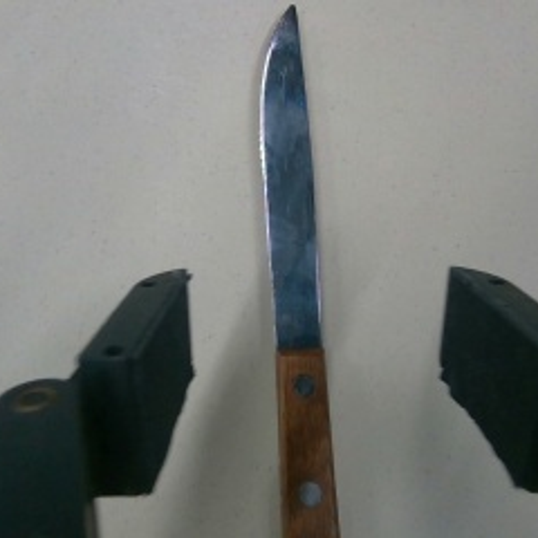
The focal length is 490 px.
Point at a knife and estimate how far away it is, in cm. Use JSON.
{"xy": [294, 279], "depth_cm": 14.7}
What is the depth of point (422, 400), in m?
0.14
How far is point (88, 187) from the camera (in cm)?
15.3
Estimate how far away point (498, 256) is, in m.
0.15
